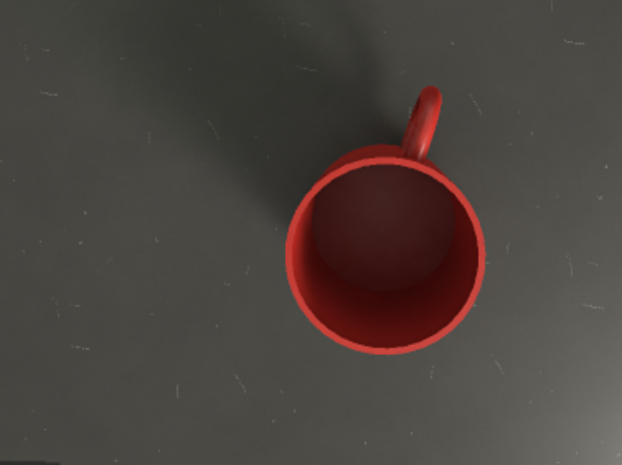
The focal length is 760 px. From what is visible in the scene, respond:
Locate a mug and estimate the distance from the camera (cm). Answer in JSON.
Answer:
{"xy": [386, 244], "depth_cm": 44.8}

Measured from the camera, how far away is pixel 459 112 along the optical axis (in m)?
0.435

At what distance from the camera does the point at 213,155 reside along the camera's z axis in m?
0.452

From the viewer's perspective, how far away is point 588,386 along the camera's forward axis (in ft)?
1.495

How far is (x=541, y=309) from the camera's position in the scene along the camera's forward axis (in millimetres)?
450

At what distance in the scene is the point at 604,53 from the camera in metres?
0.422

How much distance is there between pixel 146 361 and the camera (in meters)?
0.477

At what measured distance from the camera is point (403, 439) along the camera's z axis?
1.546 ft

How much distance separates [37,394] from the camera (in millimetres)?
487
